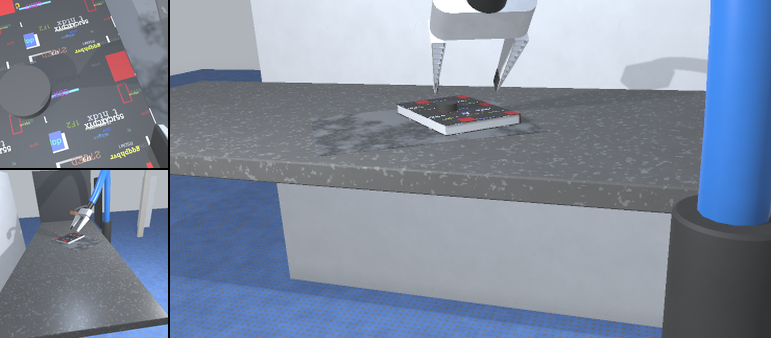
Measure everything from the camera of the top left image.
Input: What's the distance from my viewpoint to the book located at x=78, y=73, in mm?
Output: approx. 152 mm
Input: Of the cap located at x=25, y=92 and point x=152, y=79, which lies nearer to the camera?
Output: the cap located at x=25, y=92
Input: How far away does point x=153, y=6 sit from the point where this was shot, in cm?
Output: approx. 19.3 cm
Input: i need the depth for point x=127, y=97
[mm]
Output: approx. 149 mm
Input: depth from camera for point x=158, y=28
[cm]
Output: approx. 18.6 cm
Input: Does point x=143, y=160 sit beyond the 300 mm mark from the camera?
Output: no
